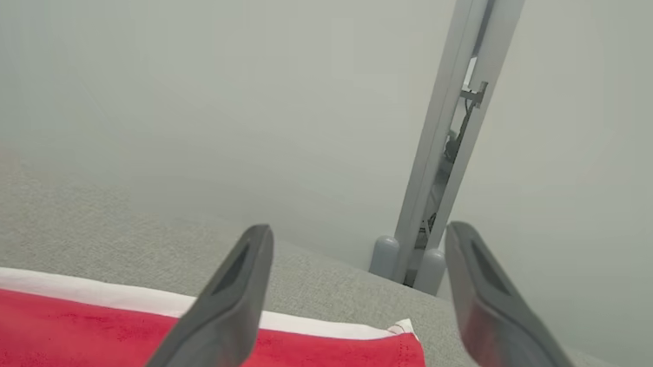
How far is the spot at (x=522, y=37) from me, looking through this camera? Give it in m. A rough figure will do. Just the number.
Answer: 0.51
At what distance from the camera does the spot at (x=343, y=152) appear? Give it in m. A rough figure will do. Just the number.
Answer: 0.66
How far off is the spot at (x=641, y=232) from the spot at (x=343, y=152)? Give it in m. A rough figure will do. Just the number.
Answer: 0.42
